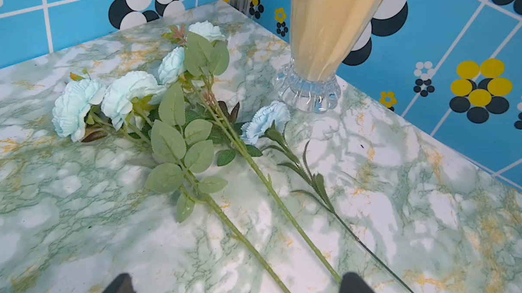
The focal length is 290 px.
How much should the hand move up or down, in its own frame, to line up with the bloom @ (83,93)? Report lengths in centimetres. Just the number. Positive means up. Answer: -3.6
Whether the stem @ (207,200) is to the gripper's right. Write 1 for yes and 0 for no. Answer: 0
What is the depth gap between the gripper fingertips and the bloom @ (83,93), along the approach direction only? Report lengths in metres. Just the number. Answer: 0.259
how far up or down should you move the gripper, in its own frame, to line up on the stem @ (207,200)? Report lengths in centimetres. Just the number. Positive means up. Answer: -12.5
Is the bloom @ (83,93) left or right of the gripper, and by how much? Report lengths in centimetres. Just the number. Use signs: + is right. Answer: -17.5
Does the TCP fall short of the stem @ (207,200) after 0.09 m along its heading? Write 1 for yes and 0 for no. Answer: 1
